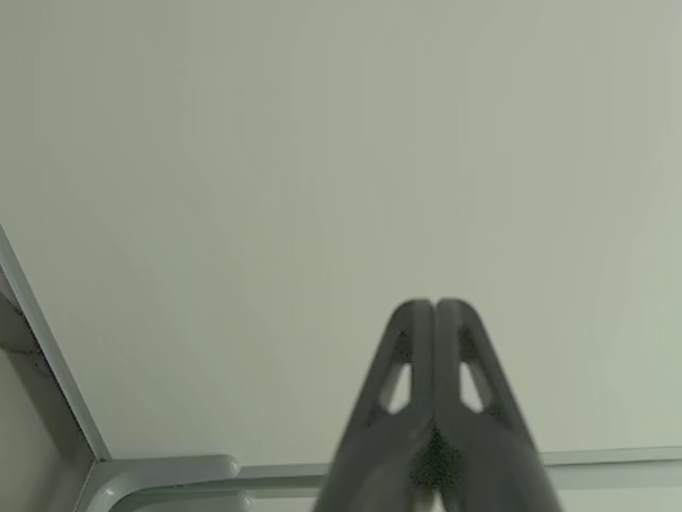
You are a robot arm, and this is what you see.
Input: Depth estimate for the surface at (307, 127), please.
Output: roughly 660 millimetres
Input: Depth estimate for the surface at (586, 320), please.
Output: roughly 746 millimetres
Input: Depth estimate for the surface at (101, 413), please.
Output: roughly 903 millimetres
